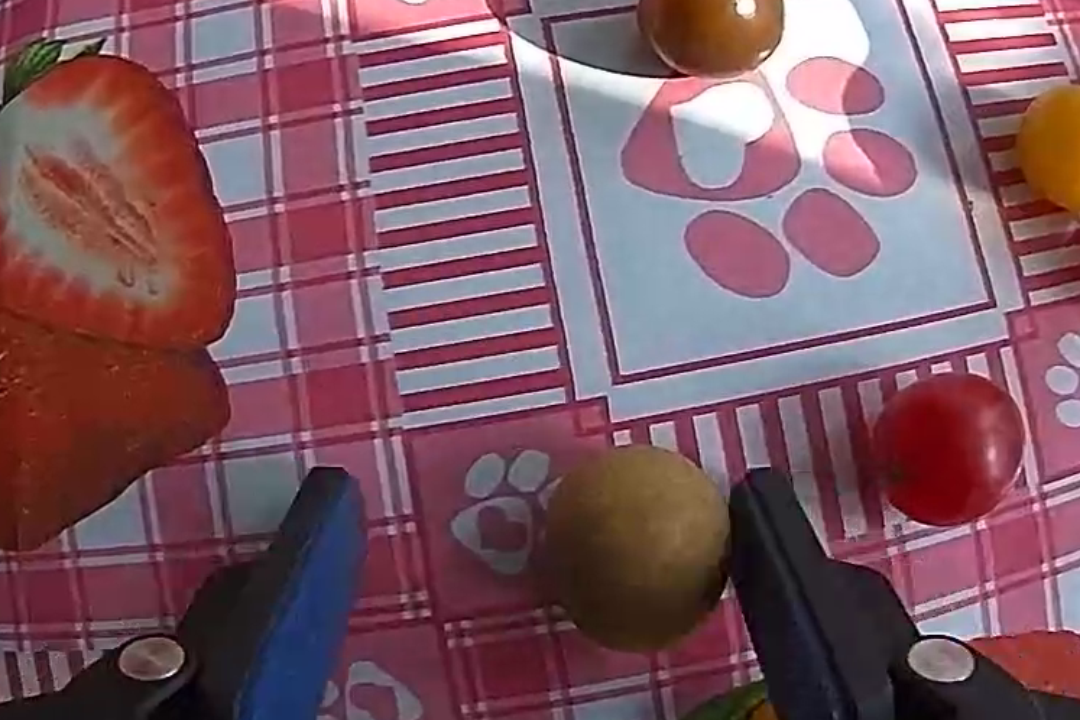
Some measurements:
<question>Guess how far the brown round fruit at [633, 525] is from the lens.
a. 0.065 metres
b. 0.105 metres</question>
<answer>b</answer>
<question>distance camera the yellow tomato at [1076, 140]
a. 0.591 metres
b. 0.125 metres
c. 0.272 metres
d. 0.058 metres</question>
<answer>b</answer>
<question>The brown round fruit at [633, 525] less wide than 0.06 metres?
a. Yes
b. No</question>
<answer>a</answer>
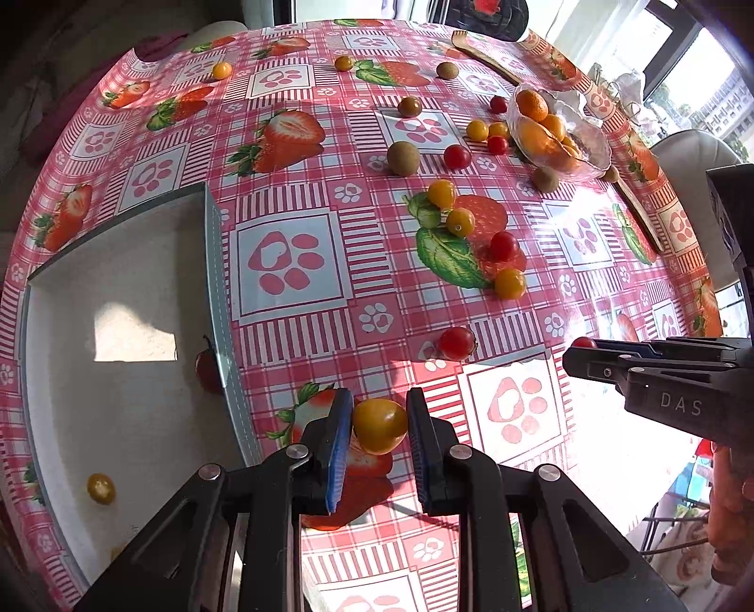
<question>Guess how far the kiwi at [401, 154] is from the lens.
a. 0.274 metres
b. 0.124 metres
c. 0.184 metres</question>
<answer>c</answer>
<question>distance camera the yellow cherry tomato at [381, 422]
a. 0.058 metres
b. 0.109 metres</question>
<answer>b</answer>
<question>The dark red tomato at [456, 342] less wide than 0.043 metres?
a. Yes
b. No</question>
<answer>a</answer>
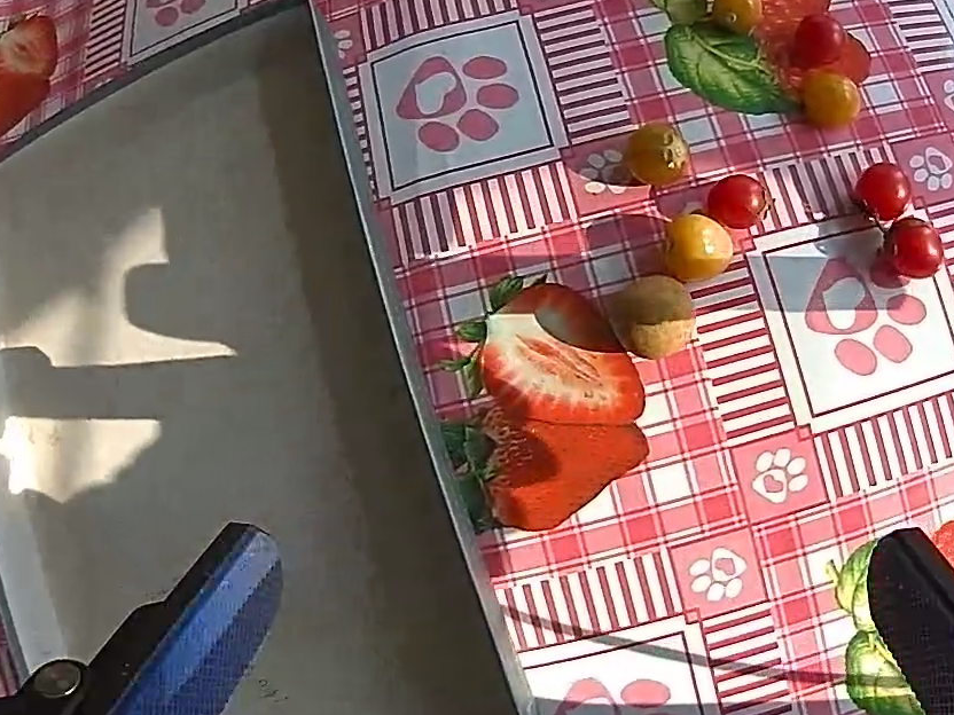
<question>Guess how far the brown fruit at [655, 322] is from the lens.
a. 0.151 metres
b. 0.237 metres
c. 0.096 metres
d. 0.373 metres</question>
<answer>b</answer>
<question>distance camera the white tray
a. 0.256 metres
b. 0.489 metres</question>
<answer>a</answer>
<question>The brown fruit at [655, 322] less wide than 0.067 metres?
a. Yes
b. No</question>
<answer>a</answer>
